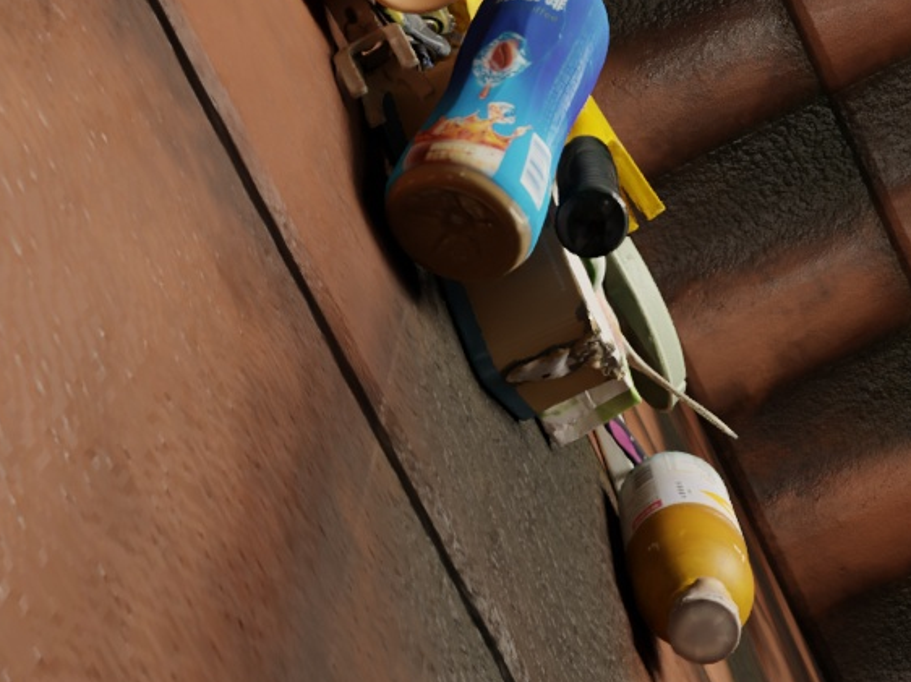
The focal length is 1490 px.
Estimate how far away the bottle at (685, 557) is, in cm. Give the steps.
Edge pixels: (658, 452), (714, 663)
Physical size ≈ 12.2 cm
Apparent size = √((714 − 658)² + (663 − 452)²) = 218 px
Depth = focal length × physical size ÷ apparent size = 1490 × 12.2 ÷ 218 = 83.4 cm
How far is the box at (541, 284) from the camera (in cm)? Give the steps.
Edge pixels: (392, 84), (595, 427)
Physical size ≈ 19.3 cm
Apparent size = √((595 − 392)² + (427 − 84)²) = 399 px
Depth = focal length × physical size ÷ apparent size = 1490 × 19.3 ÷ 399 = 72.1 cm
